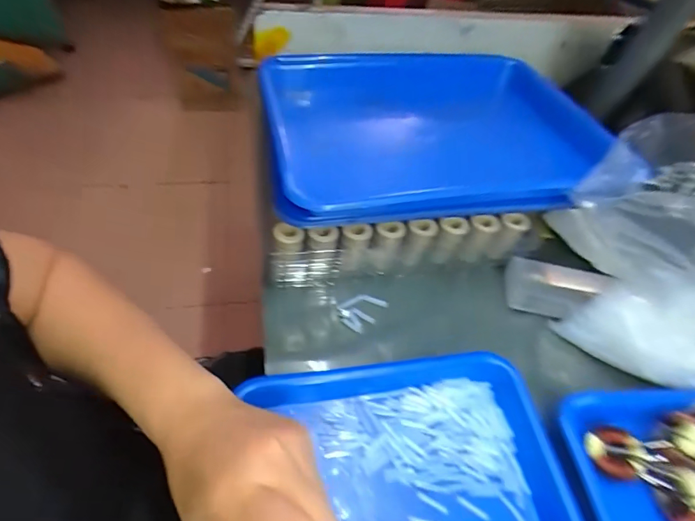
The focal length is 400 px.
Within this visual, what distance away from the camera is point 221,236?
1614 millimetres

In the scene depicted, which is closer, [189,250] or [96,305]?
[96,305]

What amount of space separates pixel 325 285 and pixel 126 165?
1.395 meters

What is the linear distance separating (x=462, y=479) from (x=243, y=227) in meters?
1.392

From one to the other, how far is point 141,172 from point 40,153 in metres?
0.411

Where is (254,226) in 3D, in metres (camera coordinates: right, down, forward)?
(-0.378, -0.139, 1.583)

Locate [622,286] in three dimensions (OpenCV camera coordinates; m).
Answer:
(0.257, 0.024, 0.395)

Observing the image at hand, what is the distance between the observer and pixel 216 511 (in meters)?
0.188

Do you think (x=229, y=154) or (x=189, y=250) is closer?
(x=229, y=154)

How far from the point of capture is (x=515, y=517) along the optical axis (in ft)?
1.032

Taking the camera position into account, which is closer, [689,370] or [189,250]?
[689,370]

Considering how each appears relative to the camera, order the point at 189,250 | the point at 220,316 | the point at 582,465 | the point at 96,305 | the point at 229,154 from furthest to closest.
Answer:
the point at 189,250 > the point at 229,154 > the point at 220,316 > the point at 582,465 > the point at 96,305

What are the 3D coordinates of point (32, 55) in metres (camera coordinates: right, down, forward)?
(-1.198, -0.779, 1.437)

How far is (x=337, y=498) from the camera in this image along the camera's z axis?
1.005 feet

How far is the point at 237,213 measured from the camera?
60.93 inches

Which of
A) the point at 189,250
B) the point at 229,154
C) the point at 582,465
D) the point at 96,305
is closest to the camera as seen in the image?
the point at 96,305

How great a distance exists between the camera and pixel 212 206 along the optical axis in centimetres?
152.4

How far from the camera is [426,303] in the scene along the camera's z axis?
1.349ft

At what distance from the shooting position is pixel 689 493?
30.4cm

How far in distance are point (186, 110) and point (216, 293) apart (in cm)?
76.7

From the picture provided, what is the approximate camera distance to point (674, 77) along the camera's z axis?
468 mm

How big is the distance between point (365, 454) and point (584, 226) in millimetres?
358

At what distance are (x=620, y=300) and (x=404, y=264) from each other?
0.639 feet
